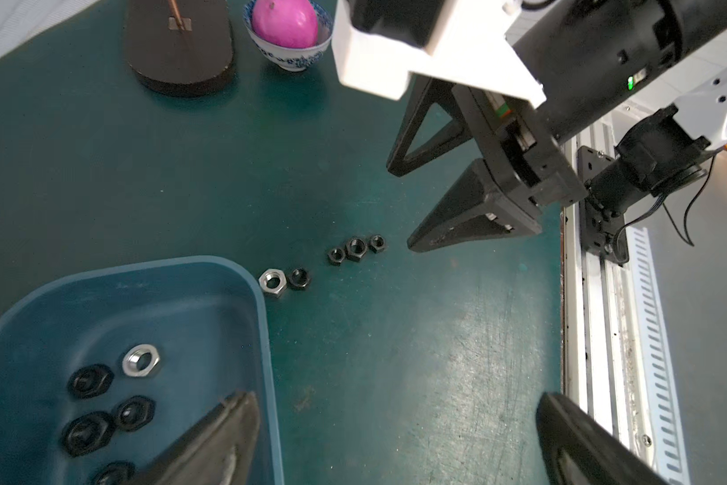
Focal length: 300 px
Moving sideways at a steady speed, the dark nut at (134, 411) would exit the picture slowest by heading which way, left or right?
Right
Which way should the wrist shift in the image, left or right, to go from hovering above the dark nut at (134, 411) to hovering above the silver nut at (273, 279)?
Right
In this frame rotated by 180 degrees, is the black nut at (87, 435) to the right or left of the silver nut at (273, 279)?
Right
Scanning the photo from top to bottom, do you reach the dark nut at (134, 411) before the silver nut at (273, 279)?
No
